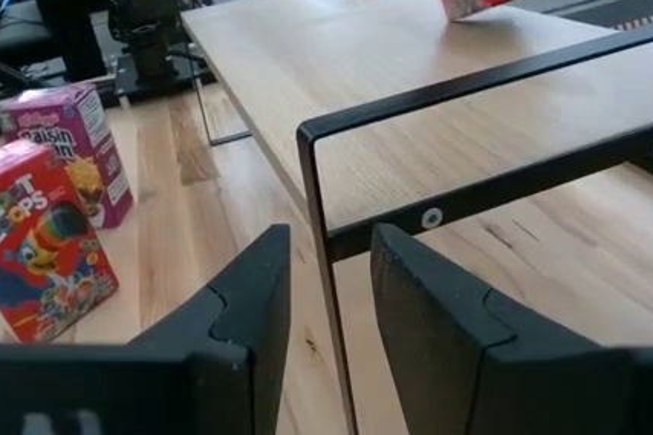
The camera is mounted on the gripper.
* **camera-to-red cereal box at (2, 204) distance:** 12 inches
* **the red cereal box at (2, 204) L/R of the fingertips:** left
